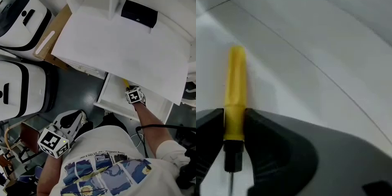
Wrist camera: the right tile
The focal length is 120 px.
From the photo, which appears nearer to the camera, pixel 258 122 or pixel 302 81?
pixel 258 122

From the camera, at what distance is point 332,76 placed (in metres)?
0.144

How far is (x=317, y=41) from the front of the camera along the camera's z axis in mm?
123

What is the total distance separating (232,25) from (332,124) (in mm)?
161

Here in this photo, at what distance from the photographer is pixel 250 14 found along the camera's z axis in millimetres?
136

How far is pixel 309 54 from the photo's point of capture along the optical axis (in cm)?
14.0

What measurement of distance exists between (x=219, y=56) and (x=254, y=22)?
0.218 feet

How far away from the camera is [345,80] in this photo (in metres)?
0.139

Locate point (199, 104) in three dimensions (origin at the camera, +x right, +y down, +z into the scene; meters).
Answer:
(-0.083, 0.012, 0.096)

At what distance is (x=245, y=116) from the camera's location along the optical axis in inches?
4.02

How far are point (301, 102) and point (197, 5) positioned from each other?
0.577 ft

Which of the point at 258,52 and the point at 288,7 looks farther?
the point at 258,52

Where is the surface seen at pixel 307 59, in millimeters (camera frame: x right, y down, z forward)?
(17, -42, 145)

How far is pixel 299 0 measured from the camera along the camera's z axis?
97mm

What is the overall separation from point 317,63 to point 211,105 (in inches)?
4.64

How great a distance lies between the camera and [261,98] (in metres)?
0.119

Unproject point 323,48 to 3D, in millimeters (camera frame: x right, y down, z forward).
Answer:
(32, -47, 126)

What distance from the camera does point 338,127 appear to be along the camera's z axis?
0.467ft

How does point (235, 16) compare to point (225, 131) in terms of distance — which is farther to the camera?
point (235, 16)

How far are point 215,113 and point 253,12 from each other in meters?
0.133
